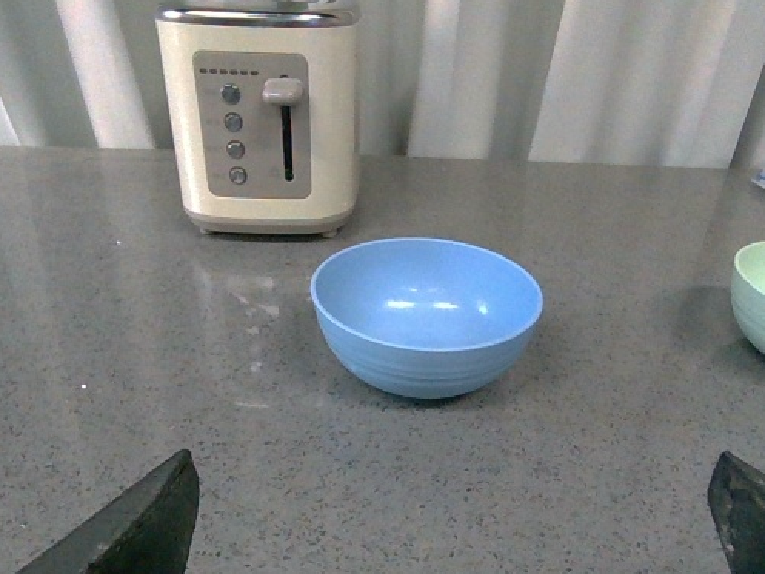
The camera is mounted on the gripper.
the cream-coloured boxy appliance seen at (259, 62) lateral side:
Left.
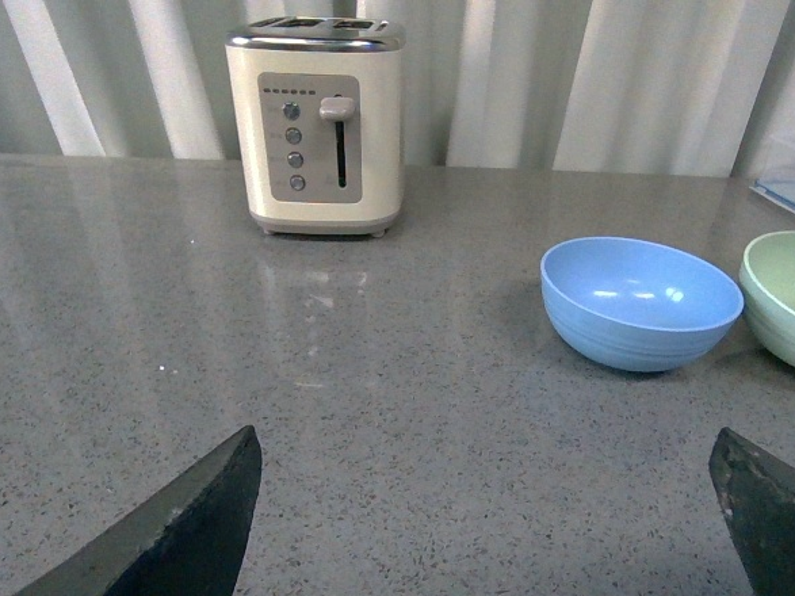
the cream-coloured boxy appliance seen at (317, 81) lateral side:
Left.
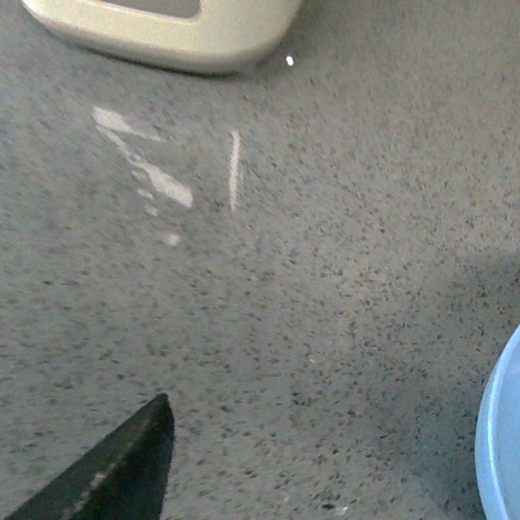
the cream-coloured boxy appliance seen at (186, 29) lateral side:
Left.
